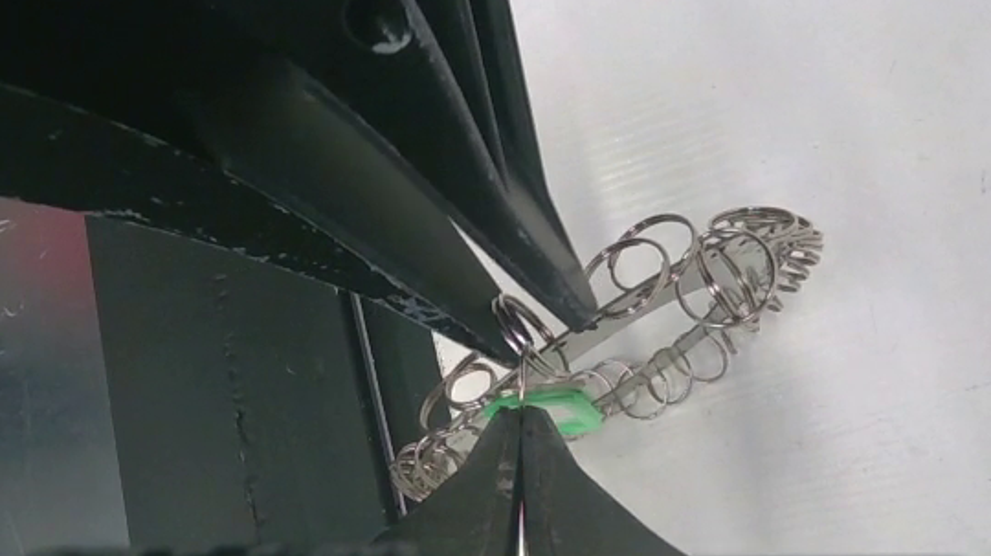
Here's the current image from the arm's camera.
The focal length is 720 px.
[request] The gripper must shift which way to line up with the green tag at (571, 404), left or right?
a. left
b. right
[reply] b. right
